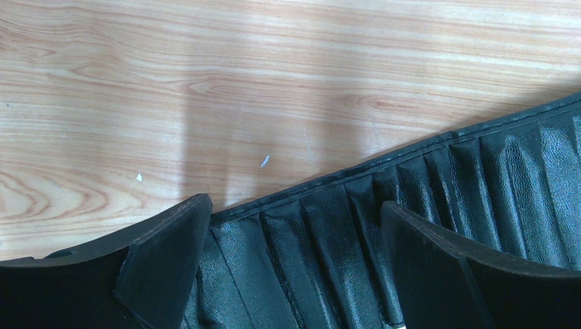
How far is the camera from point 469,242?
9.1 cm

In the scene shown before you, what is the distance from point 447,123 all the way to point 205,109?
0.402 ft

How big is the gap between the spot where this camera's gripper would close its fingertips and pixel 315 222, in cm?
1.5

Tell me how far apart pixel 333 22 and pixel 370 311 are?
14.9 cm

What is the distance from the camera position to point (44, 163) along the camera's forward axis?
14.6cm

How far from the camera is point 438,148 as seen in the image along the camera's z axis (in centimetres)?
15.0

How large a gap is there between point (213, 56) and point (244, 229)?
8.7 cm

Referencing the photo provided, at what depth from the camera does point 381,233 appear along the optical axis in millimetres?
152

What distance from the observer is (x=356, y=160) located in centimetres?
15.2

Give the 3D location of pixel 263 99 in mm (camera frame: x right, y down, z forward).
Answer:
(-16, -33, 146)

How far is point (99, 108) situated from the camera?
0.143m

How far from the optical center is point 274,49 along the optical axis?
0.142m

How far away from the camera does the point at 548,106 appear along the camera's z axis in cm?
14.8

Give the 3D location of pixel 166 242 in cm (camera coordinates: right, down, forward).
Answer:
(-4.4, 2.6, 10.1)

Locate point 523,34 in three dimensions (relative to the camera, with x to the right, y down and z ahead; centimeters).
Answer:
(11.5, -6.7, 14.7)

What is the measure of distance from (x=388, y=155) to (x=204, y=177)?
9.4cm

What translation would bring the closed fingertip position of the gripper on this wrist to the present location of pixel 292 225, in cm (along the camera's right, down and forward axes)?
(-0.1, 1.1, 0.2)

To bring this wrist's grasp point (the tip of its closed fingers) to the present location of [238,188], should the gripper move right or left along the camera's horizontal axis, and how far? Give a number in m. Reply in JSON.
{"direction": "left", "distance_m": 0.029}

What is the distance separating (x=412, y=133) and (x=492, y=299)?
10.1 cm

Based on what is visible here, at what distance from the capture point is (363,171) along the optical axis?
0.494 feet

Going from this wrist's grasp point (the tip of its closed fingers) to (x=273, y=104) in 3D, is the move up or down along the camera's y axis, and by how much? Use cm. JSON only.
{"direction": "up", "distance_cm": 5.0}

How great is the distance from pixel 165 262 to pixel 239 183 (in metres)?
0.058
